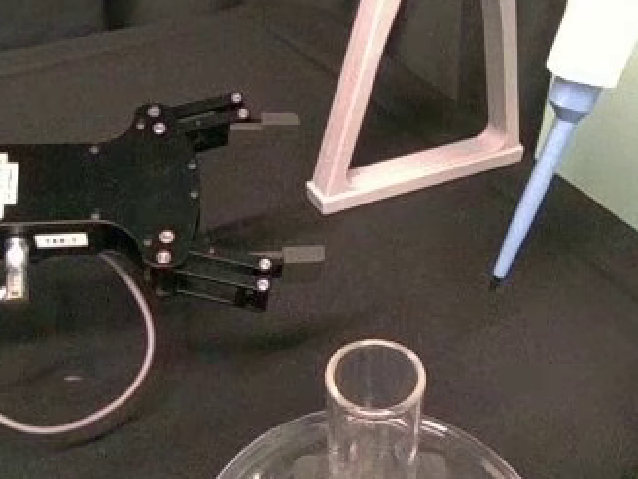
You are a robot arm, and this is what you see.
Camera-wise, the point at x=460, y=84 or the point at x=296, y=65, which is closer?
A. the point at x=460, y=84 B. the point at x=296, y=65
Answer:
B. the point at x=296, y=65
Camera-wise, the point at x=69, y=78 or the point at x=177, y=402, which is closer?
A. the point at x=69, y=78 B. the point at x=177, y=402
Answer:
B. the point at x=177, y=402
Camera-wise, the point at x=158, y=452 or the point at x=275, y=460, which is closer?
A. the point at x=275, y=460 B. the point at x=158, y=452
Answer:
A. the point at x=275, y=460
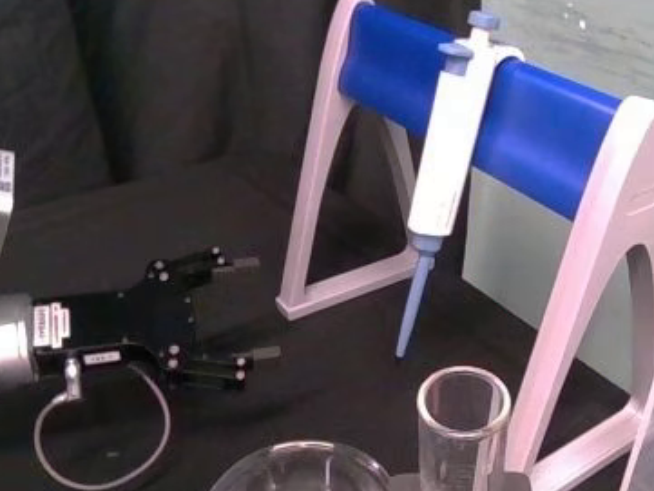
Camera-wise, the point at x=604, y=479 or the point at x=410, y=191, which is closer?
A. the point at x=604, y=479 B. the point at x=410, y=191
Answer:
A. the point at x=604, y=479
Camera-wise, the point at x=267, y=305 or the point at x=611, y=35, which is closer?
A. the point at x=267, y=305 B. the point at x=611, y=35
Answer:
A. the point at x=267, y=305
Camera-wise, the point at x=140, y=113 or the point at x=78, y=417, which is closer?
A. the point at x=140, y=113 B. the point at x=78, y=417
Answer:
B. the point at x=78, y=417
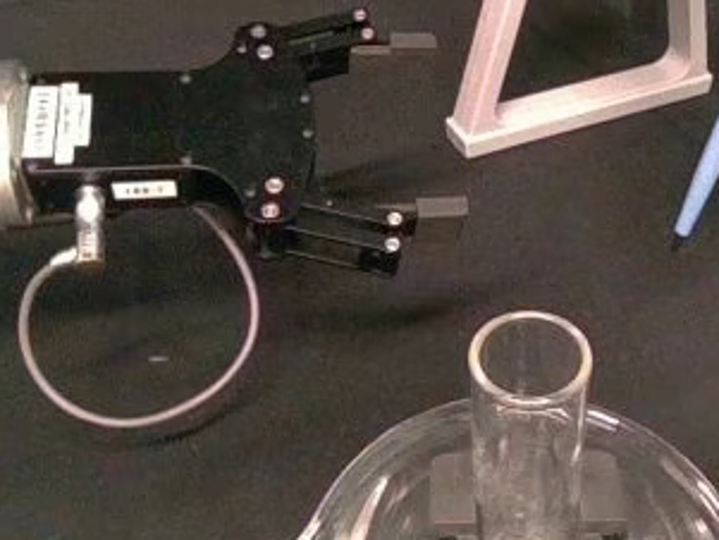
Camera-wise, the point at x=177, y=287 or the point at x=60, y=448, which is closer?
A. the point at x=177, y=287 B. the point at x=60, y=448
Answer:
B. the point at x=60, y=448
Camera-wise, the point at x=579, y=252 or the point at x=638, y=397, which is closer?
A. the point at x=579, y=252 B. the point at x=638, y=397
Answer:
B. the point at x=638, y=397
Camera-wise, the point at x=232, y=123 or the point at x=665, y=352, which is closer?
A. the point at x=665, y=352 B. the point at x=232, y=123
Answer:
B. the point at x=232, y=123
